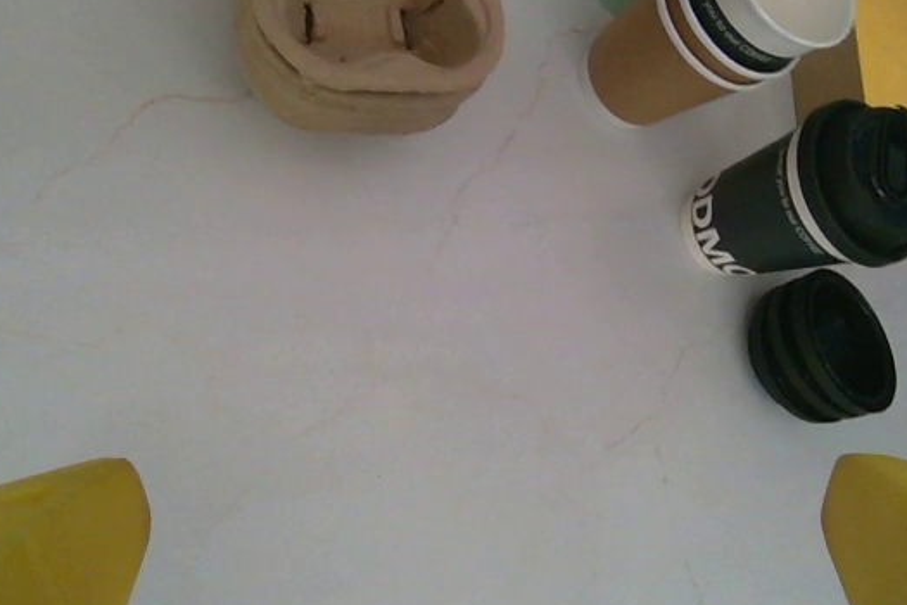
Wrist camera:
Prompt: To push the takeout coffee near (818, 196) off the farther of the photo's left and right edges, which side of it do I poke, right or left?
Response: Right.

Prompt: Once the picture is rotated 180 degrees, which would have the smaller top-origin y pixel value, the loose lid near (821, 346) or the takeout coffee near (818, 196)?
Response: The loose lid.

Prompt: Between the loose lid near (821, 346) and the image centre, which has the smaller pixel x-coordinate, the centre or the object?
Response: The centre.

Prompt: If you crop this photo a little at a time from the bottom edge, which of the loose lid near (821, 346) or the takeout coffee near (818, 196) gets cut off first?
Response: The loose lid.

